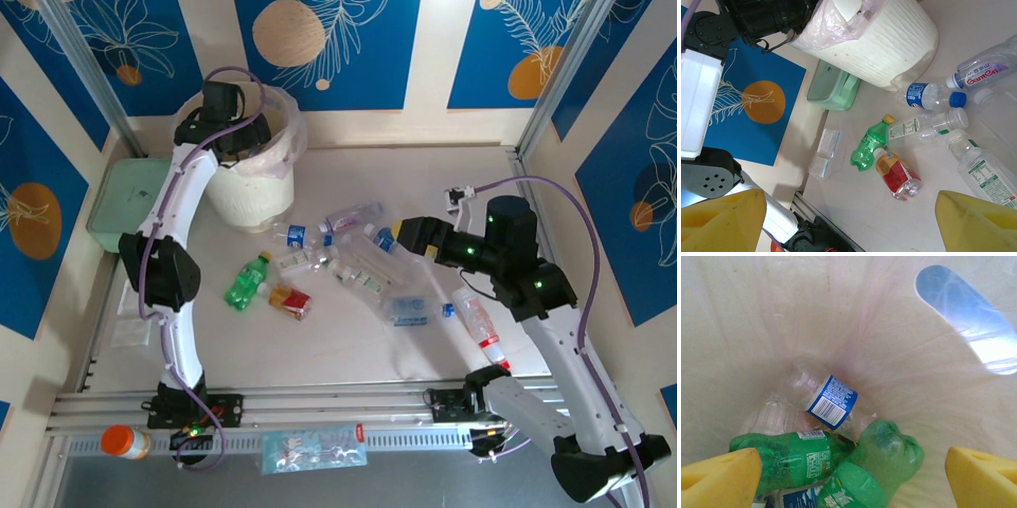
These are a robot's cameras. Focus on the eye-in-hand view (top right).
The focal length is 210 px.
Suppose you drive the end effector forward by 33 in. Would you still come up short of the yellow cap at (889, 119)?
No
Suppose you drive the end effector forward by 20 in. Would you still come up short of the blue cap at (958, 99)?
No
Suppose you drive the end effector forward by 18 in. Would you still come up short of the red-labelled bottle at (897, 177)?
No
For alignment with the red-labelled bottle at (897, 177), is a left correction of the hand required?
No
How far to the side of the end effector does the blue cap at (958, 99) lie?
0.203 m right, roughly.
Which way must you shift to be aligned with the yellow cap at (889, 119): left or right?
Easy: right.
